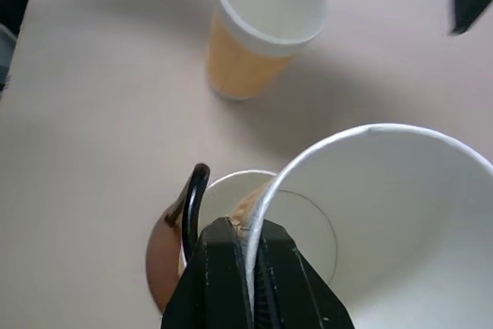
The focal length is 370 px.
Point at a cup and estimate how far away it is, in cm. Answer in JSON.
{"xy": [271, 41], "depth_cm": 22.8}
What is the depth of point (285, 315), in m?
0.061
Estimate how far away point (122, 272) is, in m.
0.252
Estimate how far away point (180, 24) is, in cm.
31.9
